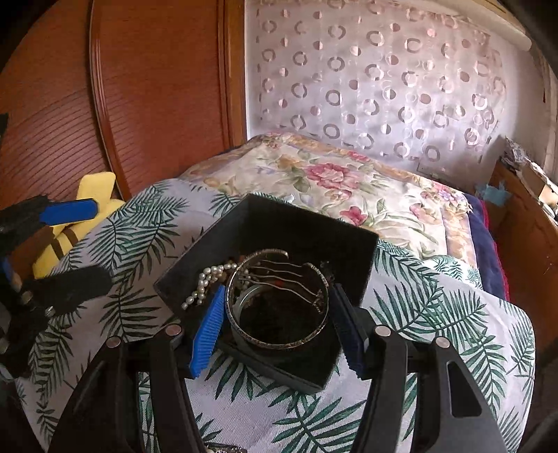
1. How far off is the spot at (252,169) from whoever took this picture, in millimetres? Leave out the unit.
921
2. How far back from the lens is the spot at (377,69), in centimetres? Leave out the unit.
119.8
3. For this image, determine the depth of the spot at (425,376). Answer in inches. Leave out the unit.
2.0
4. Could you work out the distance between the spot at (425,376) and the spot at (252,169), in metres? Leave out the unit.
0.950
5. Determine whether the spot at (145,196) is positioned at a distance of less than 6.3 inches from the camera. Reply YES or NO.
NO.
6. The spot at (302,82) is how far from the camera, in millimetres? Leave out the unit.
1567
